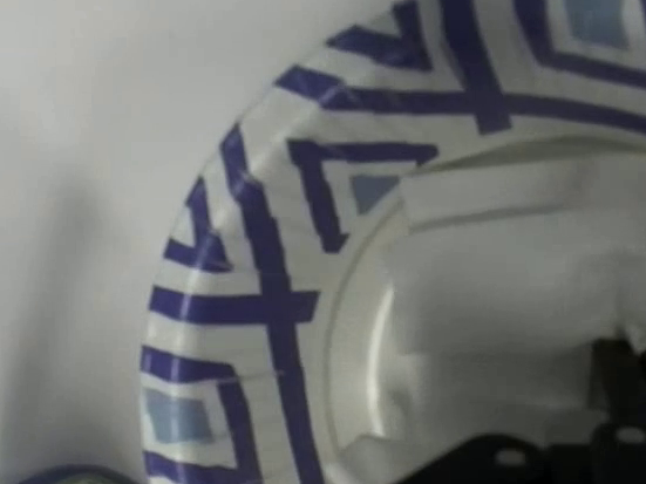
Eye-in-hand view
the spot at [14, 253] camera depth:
21.7 centimeters
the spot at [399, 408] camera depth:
18.0 centimeters
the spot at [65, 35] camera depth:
20.8 centimeters
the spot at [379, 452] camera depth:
17.7 centimeters
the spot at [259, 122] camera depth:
15.5 centimeters
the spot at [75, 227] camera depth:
21.1 centimeters
